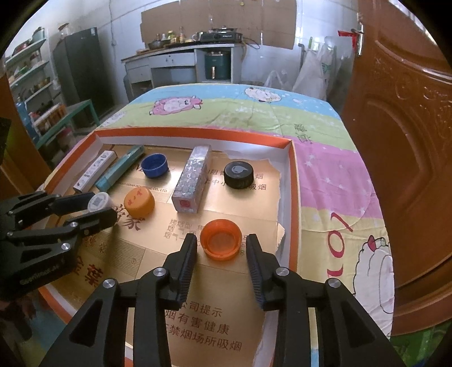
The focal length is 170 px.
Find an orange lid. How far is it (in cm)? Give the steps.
Position in the image: (220, 237)
Edge pixels: (220, 218), (220, 260)
Size in the image = 260 − 218 = 42 px
Physical size ≈ 3.1 cm
Distance = focal length × physical size / size in the image = 170 × 3.1 / 42 = 12.5 cm
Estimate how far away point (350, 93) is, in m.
0.557
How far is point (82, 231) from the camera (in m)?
0.102
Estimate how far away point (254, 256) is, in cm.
9.4
